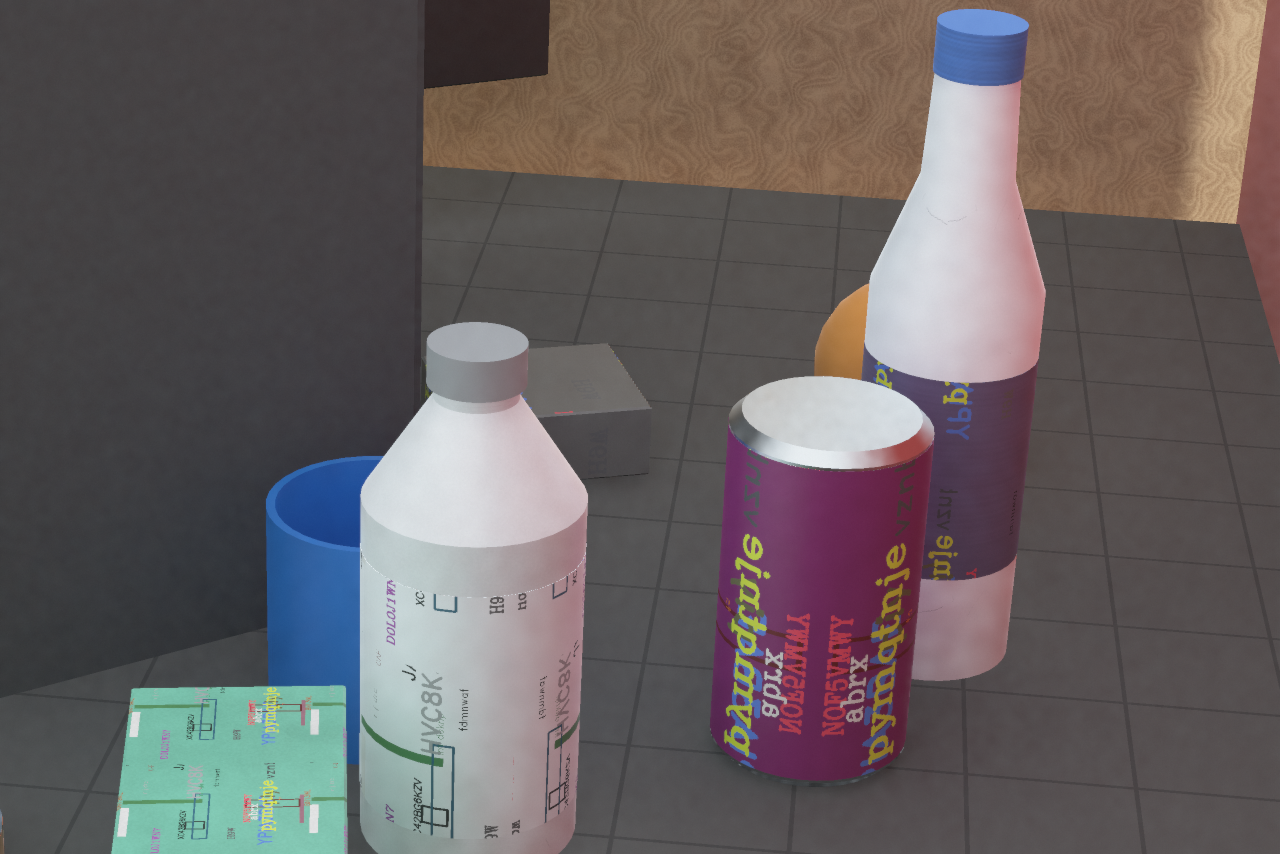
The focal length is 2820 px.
What distance is the bottle at x=471, y=615 from the camera at?
It's roughly 832 mm from the lens.
Give me the depth of point x=379, y=531.
Around 835 mm.
Roughly how far is the can at x=819, y=579 from point x=427, y=319 in the actual scene?
My estimate is 423 mm.
